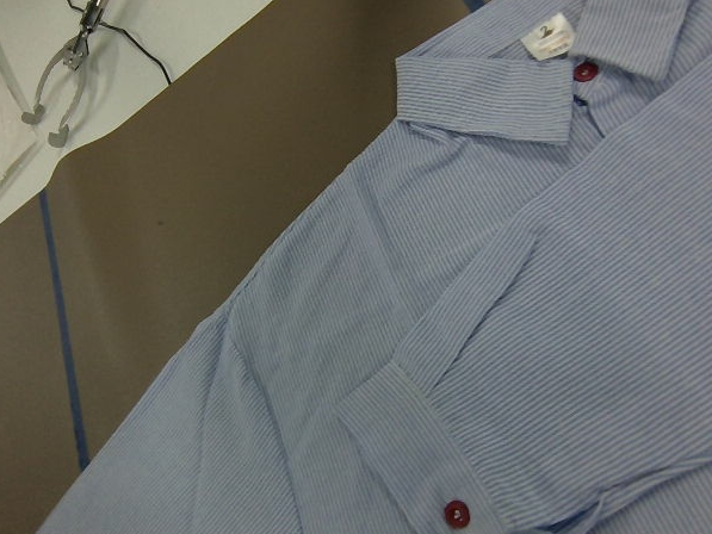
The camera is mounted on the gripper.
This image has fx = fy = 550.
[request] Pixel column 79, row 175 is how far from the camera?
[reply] 492 millimetres
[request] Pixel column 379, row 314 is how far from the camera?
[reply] 325 millimetres
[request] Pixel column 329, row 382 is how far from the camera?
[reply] 331 millimetres
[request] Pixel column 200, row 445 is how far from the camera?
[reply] 363 millimetres
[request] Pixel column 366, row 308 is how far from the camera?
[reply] 330 millimetres
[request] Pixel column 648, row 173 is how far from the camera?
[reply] 275 millimetres
